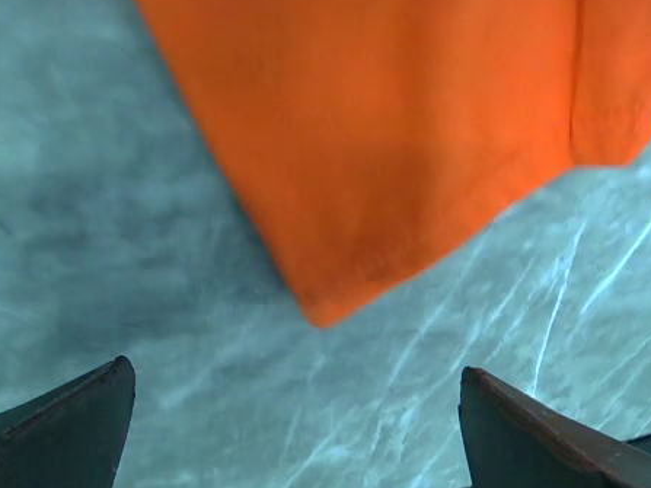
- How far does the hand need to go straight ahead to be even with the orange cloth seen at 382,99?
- Roughly 0.063 metres
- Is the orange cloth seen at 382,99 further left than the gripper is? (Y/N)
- N
